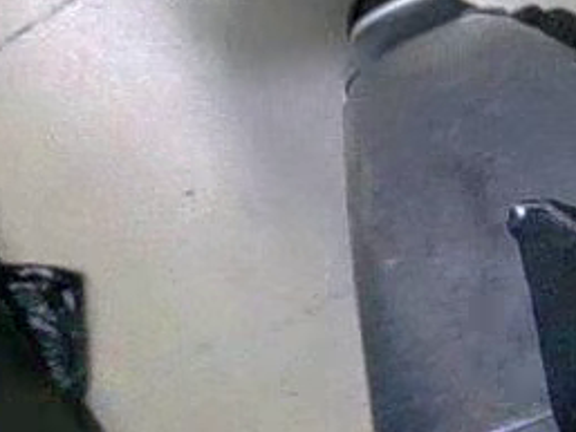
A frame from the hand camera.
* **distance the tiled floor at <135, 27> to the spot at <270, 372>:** 27.6 centimeters.
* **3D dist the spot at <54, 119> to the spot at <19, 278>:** 12.8 centimeters.
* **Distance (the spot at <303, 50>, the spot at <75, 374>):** 30.4 centimeters.
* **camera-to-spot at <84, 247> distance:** 66.7 centimeters.
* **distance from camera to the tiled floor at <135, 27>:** 61.3 centimeters.
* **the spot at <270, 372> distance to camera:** 70.3 centimeters.
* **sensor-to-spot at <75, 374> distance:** 70.2 centimeters.
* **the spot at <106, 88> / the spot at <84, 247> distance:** 12.1 centimeters.
